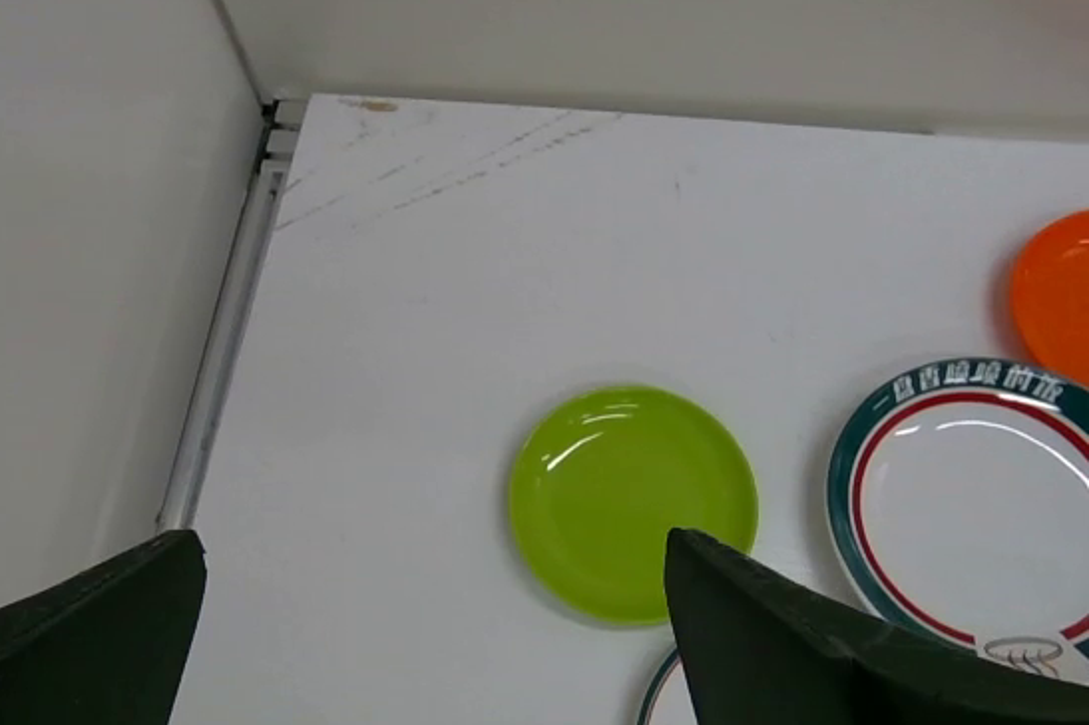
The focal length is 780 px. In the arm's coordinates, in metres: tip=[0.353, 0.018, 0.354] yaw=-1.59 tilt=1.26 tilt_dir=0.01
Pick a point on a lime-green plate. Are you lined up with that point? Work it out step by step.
Lime-green plate: pixel (626, 465)
Going straight down, the gripper lands at: (495, 691)
Offset right in the picture: about 0.086 m
Offset up in the picture: about 0.136 m
Picture right, in the arm's axes = (cos(yaw), sin(yaw)) = (cos(-1.59), sin(-1.59)) = (-0.019, -1.000)
Picture up, in the arm's axes = (-sin(yaw), cos(yaw)) = (1.000, -0.019)
Move = offset right * picture right + offset up * picture up = 0.086 * (-0.019, -1.000) + 0.136 * (1.000, -0.019) = (0.134, -0.089) m
New position = tip + move = (0.353, 0.018) + (0.134, -0.089) = (0.487, -0.071) m
Distance to move = sqrt(0.134^2 + (-0.089)^2) = 0.161 m
Lined up (within 0.02 m)? 0.161 >= 0.02, so no
